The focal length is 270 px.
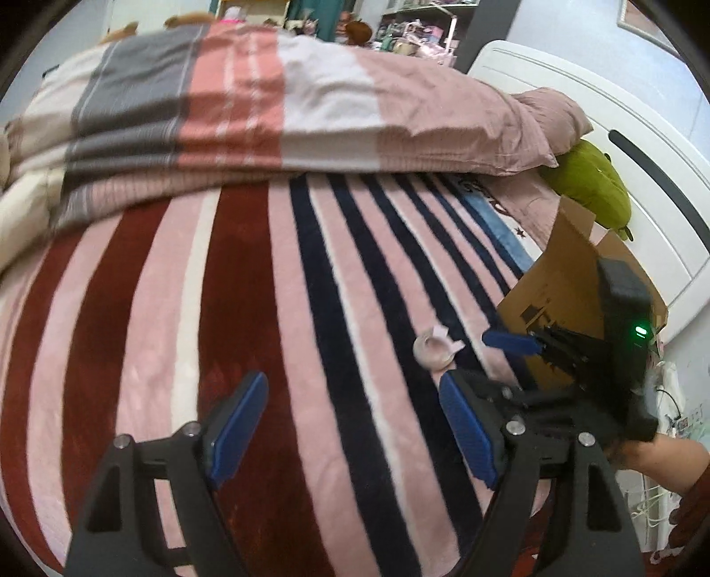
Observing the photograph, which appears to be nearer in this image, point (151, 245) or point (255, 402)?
point (255, 402)

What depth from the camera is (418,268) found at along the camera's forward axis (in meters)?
0.337

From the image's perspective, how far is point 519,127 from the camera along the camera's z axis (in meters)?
0.428

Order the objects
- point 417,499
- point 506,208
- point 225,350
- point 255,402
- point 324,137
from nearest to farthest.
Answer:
point 255,402 < point 417,499 < point 225,350 < point 324,137 < point 506,208

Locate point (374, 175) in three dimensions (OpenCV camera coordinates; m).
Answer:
(0.040, -0.242, 0.489)

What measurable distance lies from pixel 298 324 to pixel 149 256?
0.194 meters

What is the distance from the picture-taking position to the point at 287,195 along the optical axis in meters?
0.373

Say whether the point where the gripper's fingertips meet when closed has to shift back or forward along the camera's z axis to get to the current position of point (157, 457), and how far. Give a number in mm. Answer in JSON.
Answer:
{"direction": "back", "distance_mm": 74}

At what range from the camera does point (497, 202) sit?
21.93 inches

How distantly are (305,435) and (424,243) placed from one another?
0.299 meters

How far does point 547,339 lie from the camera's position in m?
0.180

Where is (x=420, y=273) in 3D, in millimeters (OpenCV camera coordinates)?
(82, -33, 331)

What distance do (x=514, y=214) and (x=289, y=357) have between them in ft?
1.898

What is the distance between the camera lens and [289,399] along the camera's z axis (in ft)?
0.647

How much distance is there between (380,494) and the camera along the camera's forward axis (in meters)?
0.165

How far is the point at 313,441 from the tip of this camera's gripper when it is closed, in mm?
91

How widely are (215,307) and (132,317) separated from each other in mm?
88

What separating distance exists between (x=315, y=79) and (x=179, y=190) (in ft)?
0.900

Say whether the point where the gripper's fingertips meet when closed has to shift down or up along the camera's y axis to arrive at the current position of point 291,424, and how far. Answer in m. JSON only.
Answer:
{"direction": "down", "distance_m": 0.058}

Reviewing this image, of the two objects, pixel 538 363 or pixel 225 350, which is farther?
pixel 538 363

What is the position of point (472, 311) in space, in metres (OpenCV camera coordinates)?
(0.145, 0.014, 0.312)

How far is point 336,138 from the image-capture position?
0.366 metres

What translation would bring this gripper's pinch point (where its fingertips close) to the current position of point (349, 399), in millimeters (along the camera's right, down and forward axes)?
(-3, 45, 80)

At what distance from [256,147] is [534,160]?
1.798ft

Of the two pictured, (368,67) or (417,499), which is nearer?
(417,499)

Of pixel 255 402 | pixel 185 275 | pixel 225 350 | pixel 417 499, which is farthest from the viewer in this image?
pixel 185 275

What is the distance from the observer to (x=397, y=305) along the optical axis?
28.8cm
